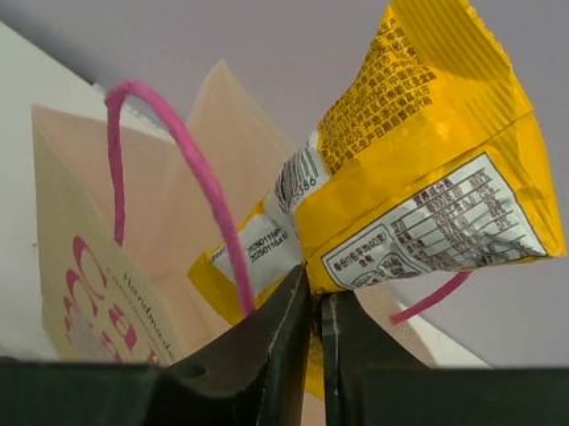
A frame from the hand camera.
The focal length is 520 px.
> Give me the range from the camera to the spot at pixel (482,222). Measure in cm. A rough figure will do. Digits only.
9
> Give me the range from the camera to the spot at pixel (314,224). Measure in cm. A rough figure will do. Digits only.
12
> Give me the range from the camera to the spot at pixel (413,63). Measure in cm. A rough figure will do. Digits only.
10
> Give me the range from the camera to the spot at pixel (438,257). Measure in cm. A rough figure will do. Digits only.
10
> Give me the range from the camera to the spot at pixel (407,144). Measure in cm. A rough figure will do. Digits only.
10
